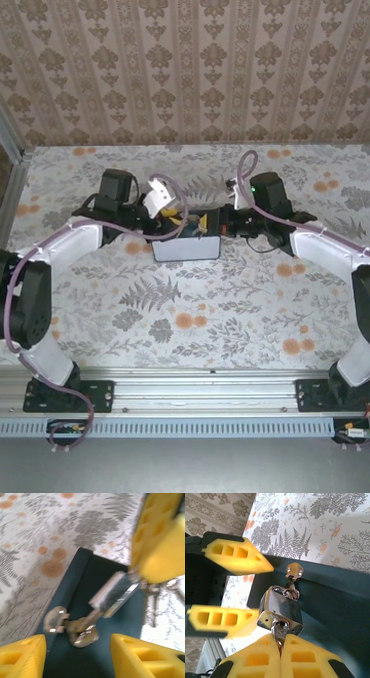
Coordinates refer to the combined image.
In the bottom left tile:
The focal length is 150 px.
how much do we translate the arm in the plane normal to the approach direction to target the padlock at [115, 594] Answer: right: 0.021 m and up: 0.030 m
how much do we translate the arm in the plane normal to the approach direction to target the box at [105, 655] Answer: right: 0.020 m and down: 0.021 m
How far would my fingertips travel in a straight line to get to the hasp at [76, 625]? Answer: 0.014 m
Distance from the jaw tips to the box at [105, 655] along the approach axis? Answer: 0.007 m
How deep is the padlock at [115, 594] relative to the fingertips, in the gripper's pointing direction? Answer: 0.006 m
